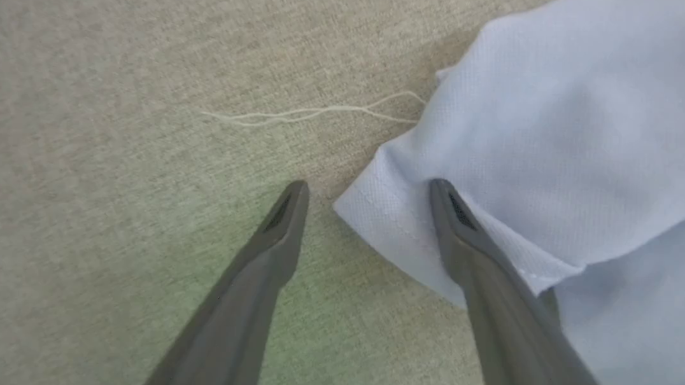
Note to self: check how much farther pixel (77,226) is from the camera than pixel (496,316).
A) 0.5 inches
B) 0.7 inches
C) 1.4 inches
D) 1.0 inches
C)
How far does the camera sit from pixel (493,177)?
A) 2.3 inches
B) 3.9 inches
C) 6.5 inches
B)
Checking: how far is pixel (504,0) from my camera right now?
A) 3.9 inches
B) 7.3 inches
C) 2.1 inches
A)
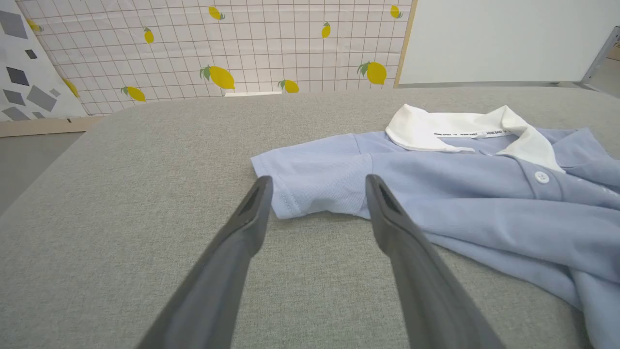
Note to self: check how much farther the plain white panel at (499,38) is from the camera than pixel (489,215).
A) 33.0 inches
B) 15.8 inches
A)
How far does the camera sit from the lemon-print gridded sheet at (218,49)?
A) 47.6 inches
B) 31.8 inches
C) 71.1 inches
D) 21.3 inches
B)
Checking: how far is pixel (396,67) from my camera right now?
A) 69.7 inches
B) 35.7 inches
B)
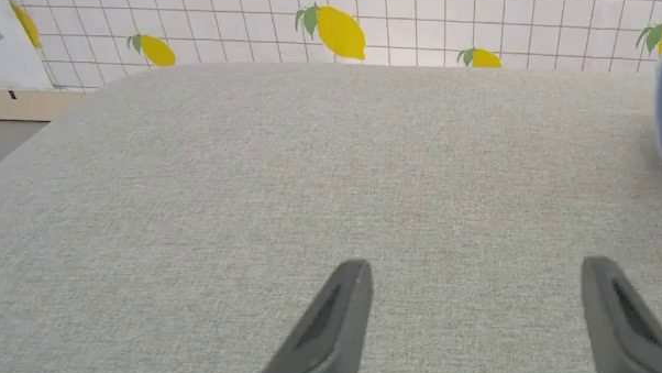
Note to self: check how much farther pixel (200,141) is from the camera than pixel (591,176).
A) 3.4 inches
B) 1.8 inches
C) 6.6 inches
A)
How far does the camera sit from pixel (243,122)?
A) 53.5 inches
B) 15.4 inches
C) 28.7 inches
B)
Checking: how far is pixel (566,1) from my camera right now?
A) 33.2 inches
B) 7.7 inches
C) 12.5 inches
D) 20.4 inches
A)
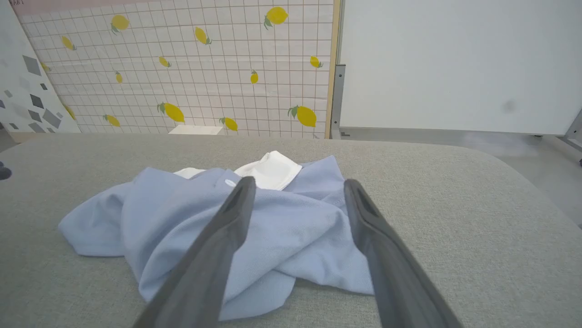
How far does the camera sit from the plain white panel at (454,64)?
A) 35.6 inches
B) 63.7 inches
A)
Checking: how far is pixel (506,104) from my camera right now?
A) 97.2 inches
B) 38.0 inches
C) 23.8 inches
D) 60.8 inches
B)
